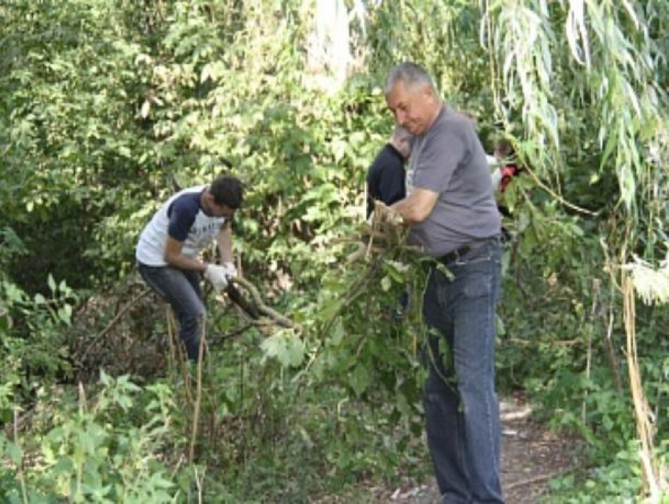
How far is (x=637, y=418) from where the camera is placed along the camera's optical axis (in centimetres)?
552

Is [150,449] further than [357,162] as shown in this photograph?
No

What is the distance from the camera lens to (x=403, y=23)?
24.2 feet

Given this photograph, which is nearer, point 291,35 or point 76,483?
point 76,483

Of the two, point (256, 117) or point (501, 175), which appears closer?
point (501, 175)

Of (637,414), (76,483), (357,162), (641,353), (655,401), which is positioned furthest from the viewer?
(357,162)

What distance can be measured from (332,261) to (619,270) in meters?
3.73

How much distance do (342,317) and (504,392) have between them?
3.31 m

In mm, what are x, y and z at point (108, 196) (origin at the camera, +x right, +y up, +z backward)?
(-1980, 482, -11609)

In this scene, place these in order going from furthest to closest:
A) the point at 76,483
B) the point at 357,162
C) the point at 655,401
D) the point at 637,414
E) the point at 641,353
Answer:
1. the point at 357,162
2. the point at 641,353
3. the point at 655,401
4. the point at 637,414
5. the point at 76,483

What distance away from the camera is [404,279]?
5.35 metres

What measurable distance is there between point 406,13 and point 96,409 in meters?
4.02

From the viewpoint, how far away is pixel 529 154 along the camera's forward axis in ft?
19.3

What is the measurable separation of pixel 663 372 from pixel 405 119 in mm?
2059

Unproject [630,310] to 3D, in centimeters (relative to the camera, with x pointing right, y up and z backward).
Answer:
(120, -24, -539)

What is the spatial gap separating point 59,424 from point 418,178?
2136 mm

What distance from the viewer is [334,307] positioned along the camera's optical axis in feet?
18.0

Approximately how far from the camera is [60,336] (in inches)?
336

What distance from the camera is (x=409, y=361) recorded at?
5.60 meters

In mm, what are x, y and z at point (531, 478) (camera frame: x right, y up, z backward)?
(962, -1106, -6473)

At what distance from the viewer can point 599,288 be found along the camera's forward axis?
6.79m

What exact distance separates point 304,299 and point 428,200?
4166mm

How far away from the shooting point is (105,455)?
4512mm
